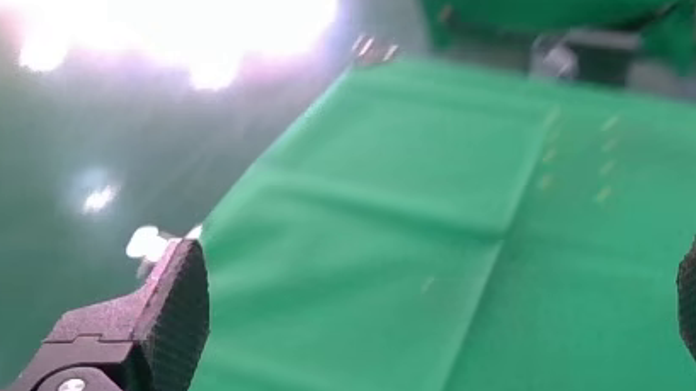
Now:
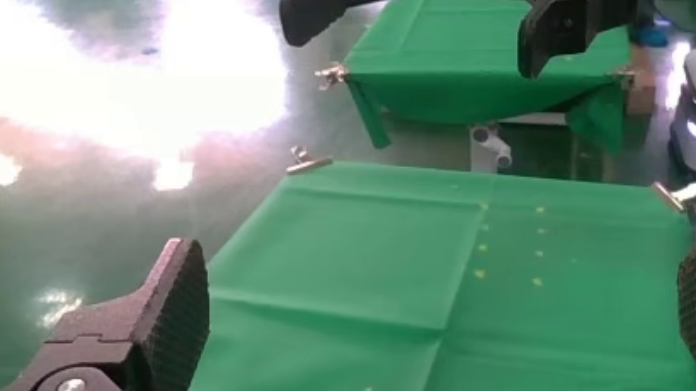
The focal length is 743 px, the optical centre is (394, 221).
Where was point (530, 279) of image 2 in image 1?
[595, 192]
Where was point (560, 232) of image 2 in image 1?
[628, 147]
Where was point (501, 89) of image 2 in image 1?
out of view
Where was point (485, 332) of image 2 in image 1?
[547, 239]
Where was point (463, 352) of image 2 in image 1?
[524, 257]
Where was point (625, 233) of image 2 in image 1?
out of view
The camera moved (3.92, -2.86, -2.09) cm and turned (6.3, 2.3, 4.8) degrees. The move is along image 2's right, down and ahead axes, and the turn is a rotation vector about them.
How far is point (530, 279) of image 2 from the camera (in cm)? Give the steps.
In image 1: (595, 192)
Lens distortion: small
With the camera's turn undone = (595, 192) rotated by (-6.3, -2.3, -4.8) degrees = (564, 258)
Disparity in x = 564 - 530 = 34 px
Pixels from centre = 564 - 394 = 170 px
Depth = (focal length * move right - pixels from centre * move ahead) / disparity = (743 * 3.92 - 170 * (-2.09)) / 34 = (2912.56 - (-355.3)) / 34 = 3267.86 / 34 = 96.1 cm
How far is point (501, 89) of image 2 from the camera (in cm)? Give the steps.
In image 1: out of view, so can't triangulate
Estimated depth: about 155.0 cm
